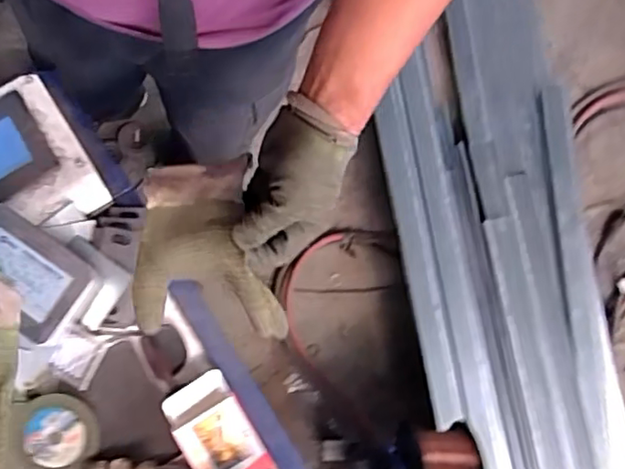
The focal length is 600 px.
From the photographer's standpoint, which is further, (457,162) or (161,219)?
(457,162)

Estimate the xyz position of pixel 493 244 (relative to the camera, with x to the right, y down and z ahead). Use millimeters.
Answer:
(395, 26, 1465)

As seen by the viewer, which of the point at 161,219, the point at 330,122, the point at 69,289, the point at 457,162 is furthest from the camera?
the point at 457,162

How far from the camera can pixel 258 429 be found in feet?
2.378

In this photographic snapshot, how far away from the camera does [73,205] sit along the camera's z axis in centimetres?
71.8

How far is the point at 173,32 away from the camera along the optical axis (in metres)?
0.505

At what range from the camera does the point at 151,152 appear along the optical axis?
1489 millimetres

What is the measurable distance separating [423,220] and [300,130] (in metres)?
0.947

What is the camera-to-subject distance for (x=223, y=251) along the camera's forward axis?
541 millimetres

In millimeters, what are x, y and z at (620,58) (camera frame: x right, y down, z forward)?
(756, -441, 1709)

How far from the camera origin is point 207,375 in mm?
718

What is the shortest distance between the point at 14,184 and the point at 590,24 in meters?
1.563

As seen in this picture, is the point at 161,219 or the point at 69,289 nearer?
the point at 161,219

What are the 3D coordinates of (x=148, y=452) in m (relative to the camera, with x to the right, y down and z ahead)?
(-0.199, 0.263, 0.698)

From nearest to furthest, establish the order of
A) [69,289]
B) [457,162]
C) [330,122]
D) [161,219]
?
[330,122] → [161,219] → [69,289] → [457,162]

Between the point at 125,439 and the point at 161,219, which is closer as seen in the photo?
the point at 161,219

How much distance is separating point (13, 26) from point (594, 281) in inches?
61.38

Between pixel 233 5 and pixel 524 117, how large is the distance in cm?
118.0

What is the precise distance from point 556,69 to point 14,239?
4.765 ft

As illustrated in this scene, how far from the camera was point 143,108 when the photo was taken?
147.7 centimetres

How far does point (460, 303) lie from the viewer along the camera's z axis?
1408mm

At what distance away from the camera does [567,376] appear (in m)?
1.449

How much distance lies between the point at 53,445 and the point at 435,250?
965 millimetres
